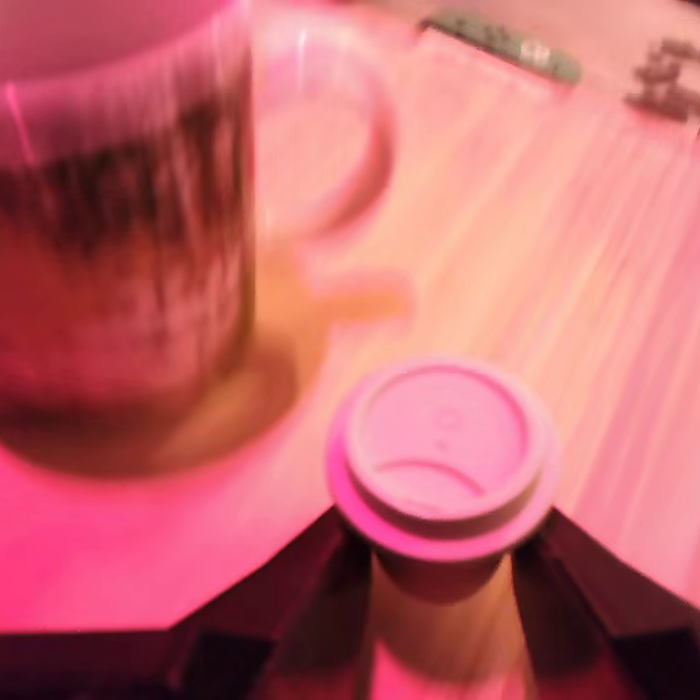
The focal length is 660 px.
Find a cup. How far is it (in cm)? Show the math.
Location: (444, 463)
Edges: (360, 386), (518, 543)
Apparent size = sqrt((518 - 360)**2 + (543 - 386)**2) = 223 px
True size ~ 3.3 cm
Depth = focal length * true size / apparent size = 660 * 3.3 / 223 = 9.8 cm
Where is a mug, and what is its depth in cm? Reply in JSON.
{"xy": [101, 212], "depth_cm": 10.3}
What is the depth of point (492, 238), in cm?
20.0
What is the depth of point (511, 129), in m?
0.235
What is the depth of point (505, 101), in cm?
24.5
